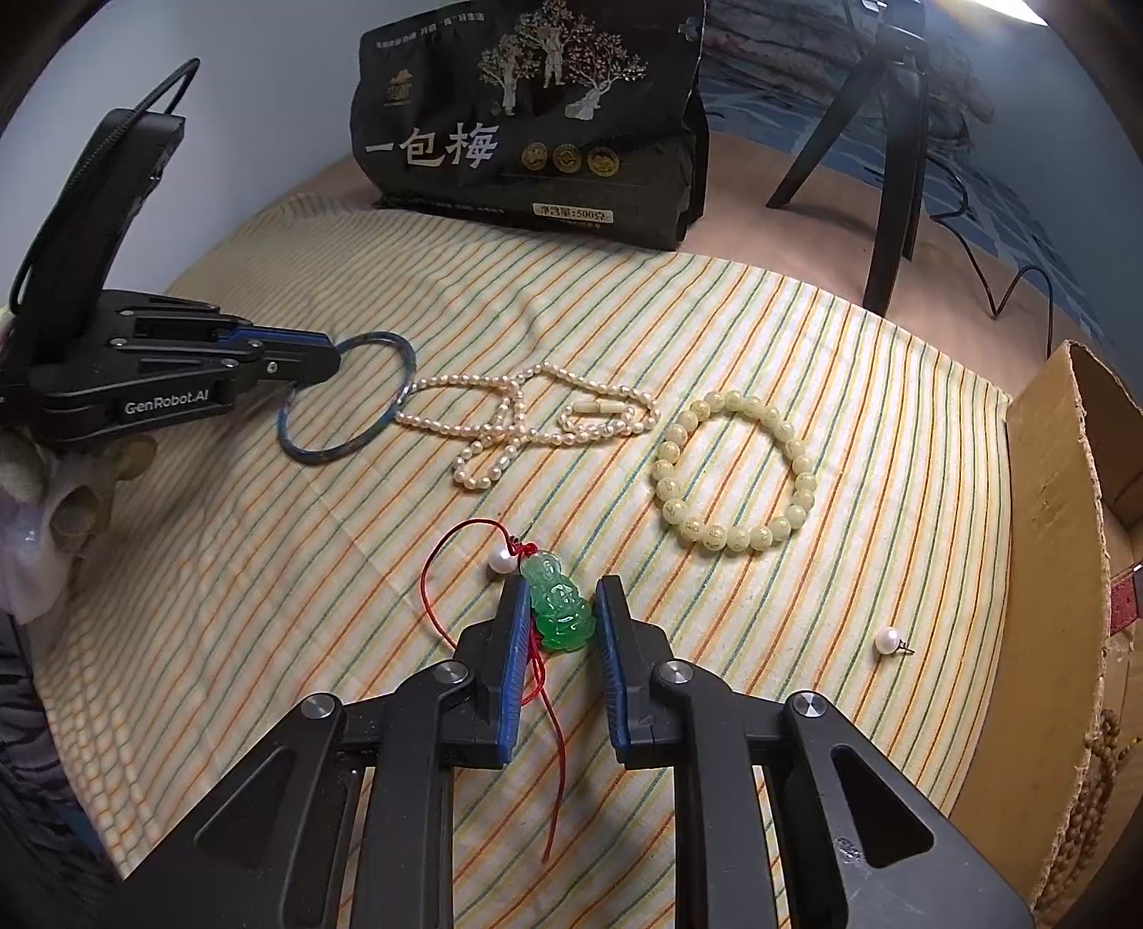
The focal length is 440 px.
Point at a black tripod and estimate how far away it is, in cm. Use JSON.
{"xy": [894, 230], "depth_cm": 15.8}
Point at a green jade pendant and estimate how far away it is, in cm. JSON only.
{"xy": [565, 620], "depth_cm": 11.6}
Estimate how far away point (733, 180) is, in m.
0.269
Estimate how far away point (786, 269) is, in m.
0.202
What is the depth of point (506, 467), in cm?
14.8
